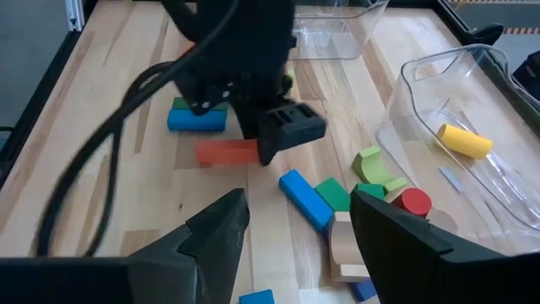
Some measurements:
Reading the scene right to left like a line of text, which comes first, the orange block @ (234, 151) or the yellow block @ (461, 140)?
the yellow block
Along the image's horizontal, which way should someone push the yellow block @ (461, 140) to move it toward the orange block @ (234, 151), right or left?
left
